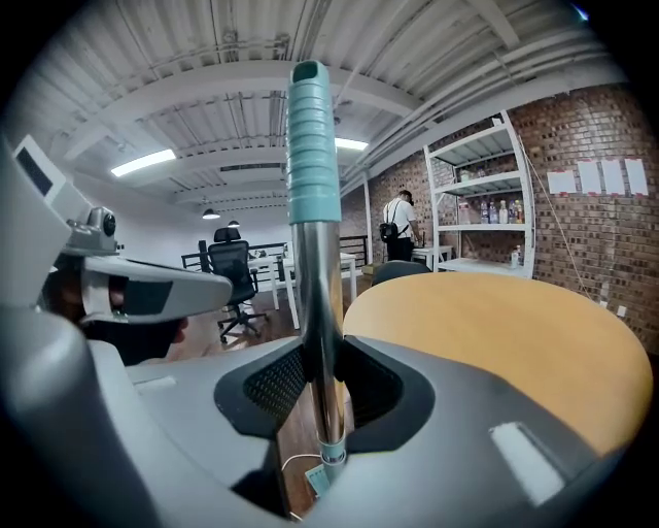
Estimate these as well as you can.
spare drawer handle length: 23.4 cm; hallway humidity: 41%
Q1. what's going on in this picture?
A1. a grey gripper is holding a metal pole with a teal handle in a room with brick walls, a round wooden table, shelves, desks and a person standing in the background.

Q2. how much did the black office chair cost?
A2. can't tell from the photo

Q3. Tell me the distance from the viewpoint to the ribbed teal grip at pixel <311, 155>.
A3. 6 cm

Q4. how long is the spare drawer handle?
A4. the spare drawer handle is 23.4 cm long.

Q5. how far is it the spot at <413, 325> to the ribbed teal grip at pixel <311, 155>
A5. 46 cm

